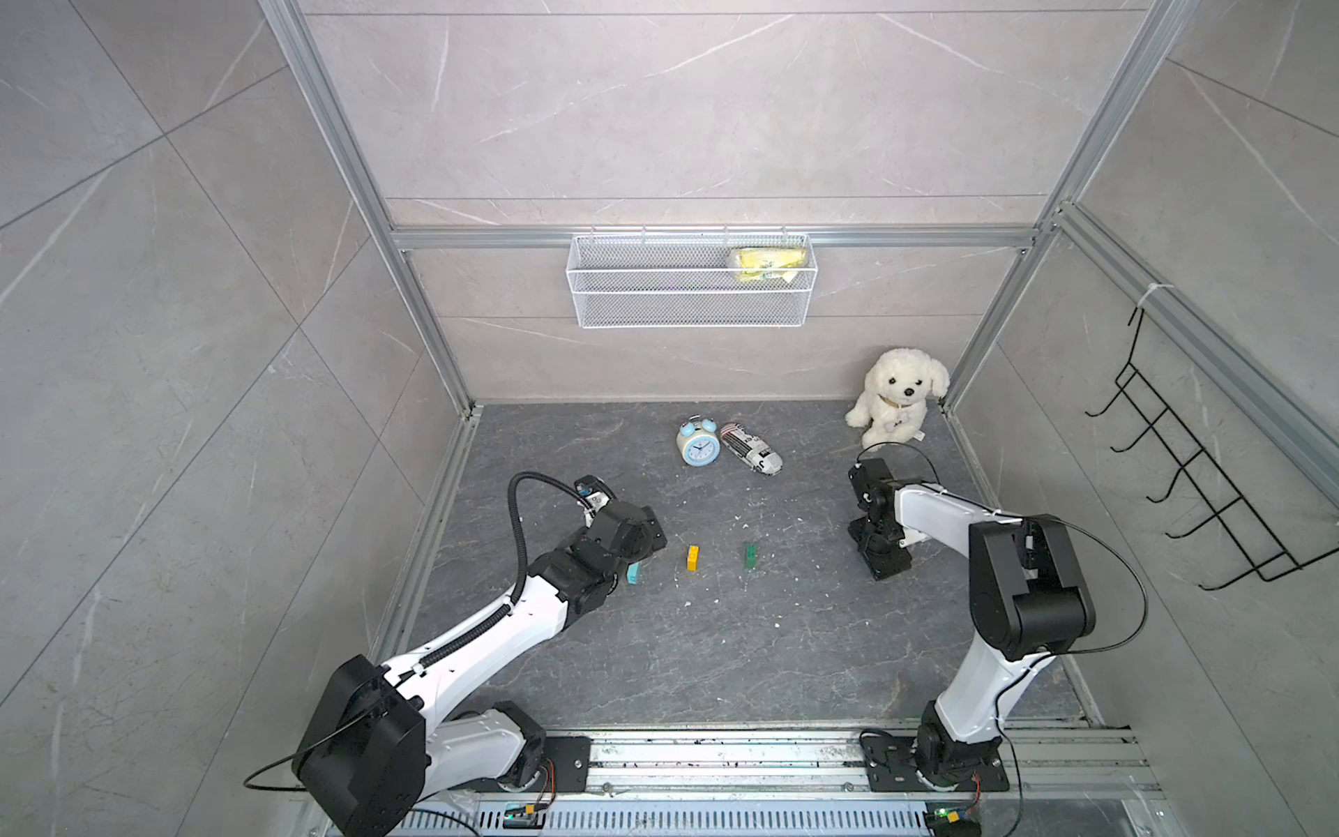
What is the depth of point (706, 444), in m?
1.071
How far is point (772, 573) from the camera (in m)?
0.952
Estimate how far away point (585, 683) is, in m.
0.829
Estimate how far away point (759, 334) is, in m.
1.122
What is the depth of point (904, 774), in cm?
73.7
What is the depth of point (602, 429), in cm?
118.0
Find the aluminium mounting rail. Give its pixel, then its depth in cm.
(819, 768), 76.0 cm
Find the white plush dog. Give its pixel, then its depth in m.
(893, 406), 1.063 m
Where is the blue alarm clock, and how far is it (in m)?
(699, 443), 1.068 m
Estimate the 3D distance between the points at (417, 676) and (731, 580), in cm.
59.6
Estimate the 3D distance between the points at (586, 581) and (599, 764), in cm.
36.5
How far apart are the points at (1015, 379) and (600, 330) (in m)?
0.872
